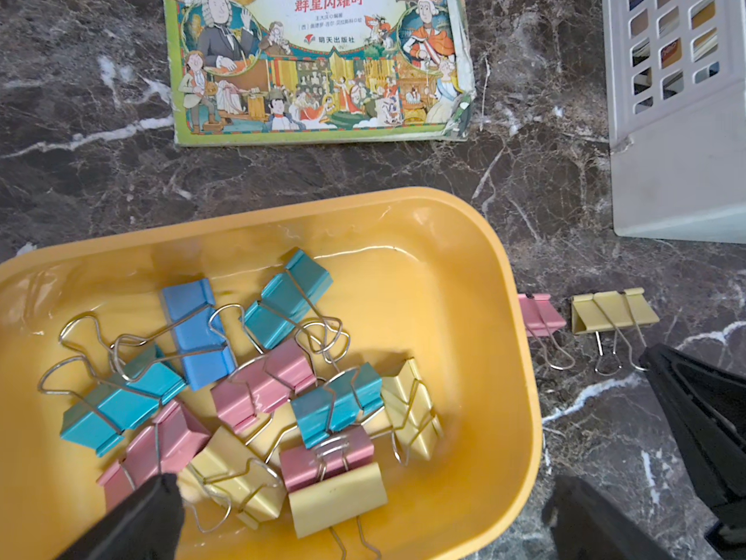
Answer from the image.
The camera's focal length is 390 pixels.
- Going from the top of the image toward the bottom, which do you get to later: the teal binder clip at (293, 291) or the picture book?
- The teal binder clip.
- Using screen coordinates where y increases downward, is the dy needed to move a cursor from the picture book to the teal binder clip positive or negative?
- Positive.
